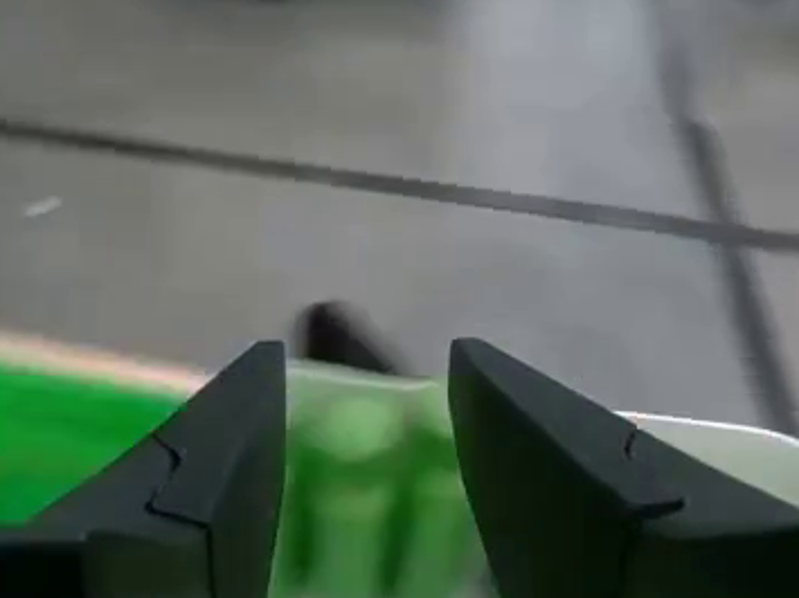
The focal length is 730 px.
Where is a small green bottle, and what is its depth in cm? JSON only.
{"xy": [356, 430], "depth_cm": 19.6}
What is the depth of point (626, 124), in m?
2.087
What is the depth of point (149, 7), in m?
2.533
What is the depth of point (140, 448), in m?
0.071
